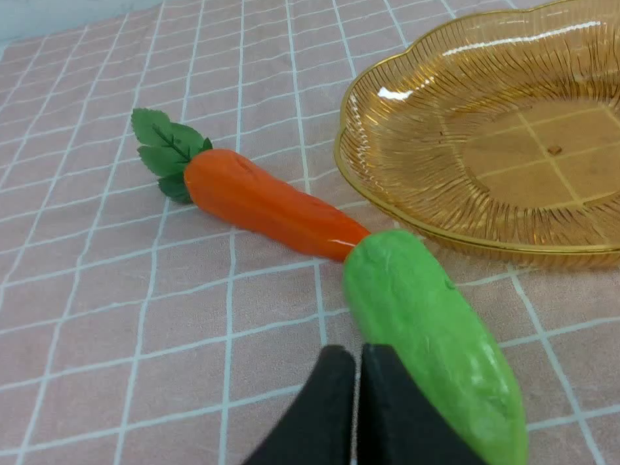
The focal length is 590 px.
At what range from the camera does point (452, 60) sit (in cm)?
39.6

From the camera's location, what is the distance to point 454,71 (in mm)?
396

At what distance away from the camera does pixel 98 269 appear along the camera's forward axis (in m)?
0.368

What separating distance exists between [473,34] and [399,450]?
371 millimetres

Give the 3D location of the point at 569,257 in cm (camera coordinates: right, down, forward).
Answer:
(11.3, 1.1, 25.4)

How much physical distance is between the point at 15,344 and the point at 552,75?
36.3 cm

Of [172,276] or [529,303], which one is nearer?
[529,303]

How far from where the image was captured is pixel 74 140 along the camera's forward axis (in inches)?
19.99

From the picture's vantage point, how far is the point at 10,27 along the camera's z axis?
29.60 inches

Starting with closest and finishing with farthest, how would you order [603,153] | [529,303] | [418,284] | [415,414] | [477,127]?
[415,414]
[418,284]
[529,303]
[603,153]
[477,127]

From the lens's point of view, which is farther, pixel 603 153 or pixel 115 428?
pixel 603 153

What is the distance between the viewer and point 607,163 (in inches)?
12.72

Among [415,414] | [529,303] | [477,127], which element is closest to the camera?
[415,414]

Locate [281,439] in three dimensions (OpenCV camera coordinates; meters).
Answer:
(-0.004, 0.028, 0.081)

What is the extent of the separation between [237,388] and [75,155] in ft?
0.965

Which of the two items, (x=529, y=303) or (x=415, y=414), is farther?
(x=529, y=303)

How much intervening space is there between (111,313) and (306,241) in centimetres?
11.7

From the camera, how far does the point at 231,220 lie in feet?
1.163

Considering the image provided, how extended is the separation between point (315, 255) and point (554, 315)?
126 mm

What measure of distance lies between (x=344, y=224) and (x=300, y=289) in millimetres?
42

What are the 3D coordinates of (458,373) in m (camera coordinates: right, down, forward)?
(0.050, 0.048, 0.198)

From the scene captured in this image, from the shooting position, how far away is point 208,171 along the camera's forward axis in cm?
34.7

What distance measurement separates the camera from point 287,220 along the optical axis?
0.318 m
